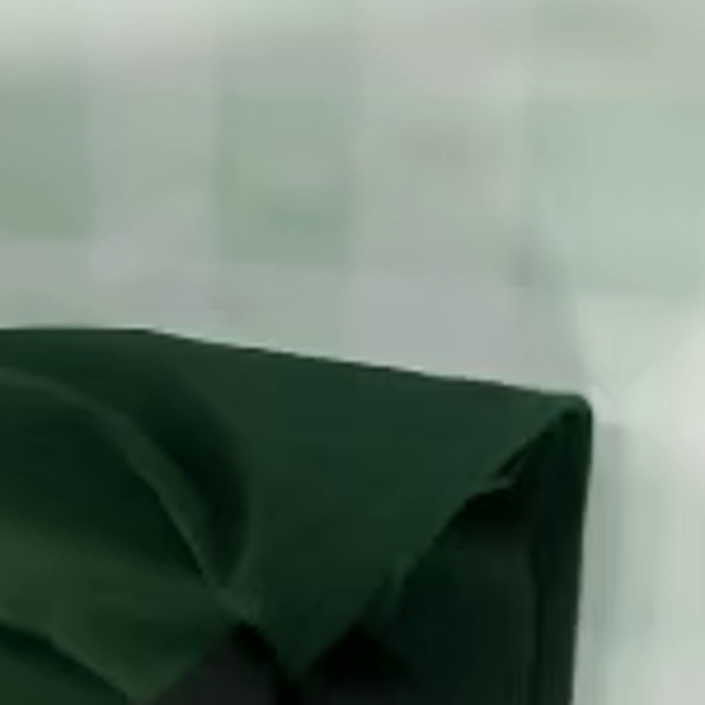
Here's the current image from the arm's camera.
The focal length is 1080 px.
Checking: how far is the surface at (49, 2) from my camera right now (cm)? 28.5
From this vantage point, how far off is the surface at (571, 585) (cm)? 24.5
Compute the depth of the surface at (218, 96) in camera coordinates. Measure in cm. 26.9
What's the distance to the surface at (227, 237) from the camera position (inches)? 10.9
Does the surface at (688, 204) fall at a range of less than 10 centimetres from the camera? no
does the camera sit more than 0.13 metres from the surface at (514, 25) yes
